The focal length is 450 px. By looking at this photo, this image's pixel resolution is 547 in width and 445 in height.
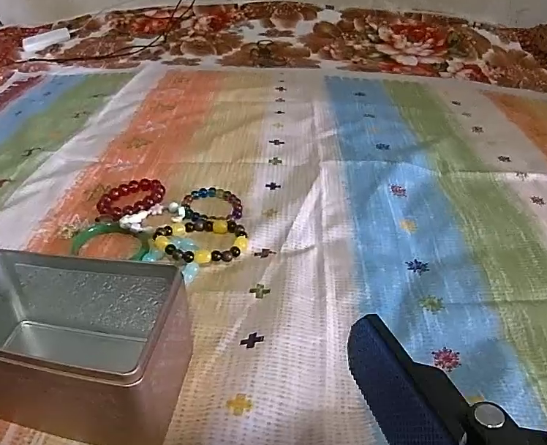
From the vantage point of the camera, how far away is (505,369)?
0.927 ft

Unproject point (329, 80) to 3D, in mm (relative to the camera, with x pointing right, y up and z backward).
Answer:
(116, 273, -845)

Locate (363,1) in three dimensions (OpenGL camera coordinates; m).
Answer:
(0.273, 0.594, -1.116)

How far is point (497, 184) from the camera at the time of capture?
1.704 ft

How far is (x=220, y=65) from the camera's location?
3.021 feet

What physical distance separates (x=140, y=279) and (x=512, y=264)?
13.20 inches

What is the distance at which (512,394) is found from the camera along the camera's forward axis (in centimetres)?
26.2

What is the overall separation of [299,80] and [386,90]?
169 mm

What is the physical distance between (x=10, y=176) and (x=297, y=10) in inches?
34.63

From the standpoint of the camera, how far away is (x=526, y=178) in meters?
0.538

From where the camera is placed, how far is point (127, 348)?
29.2 cm

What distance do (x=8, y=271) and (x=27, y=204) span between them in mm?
198

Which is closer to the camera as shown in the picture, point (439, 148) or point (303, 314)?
point (303, 314)

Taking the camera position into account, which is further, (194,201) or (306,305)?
(194,201)

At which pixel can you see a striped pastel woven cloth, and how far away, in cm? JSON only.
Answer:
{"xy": [435, 192], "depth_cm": 49.6}

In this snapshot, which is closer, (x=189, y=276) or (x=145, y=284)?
(x=145, y=284)

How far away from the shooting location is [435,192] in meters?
0.496

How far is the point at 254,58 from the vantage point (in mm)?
976
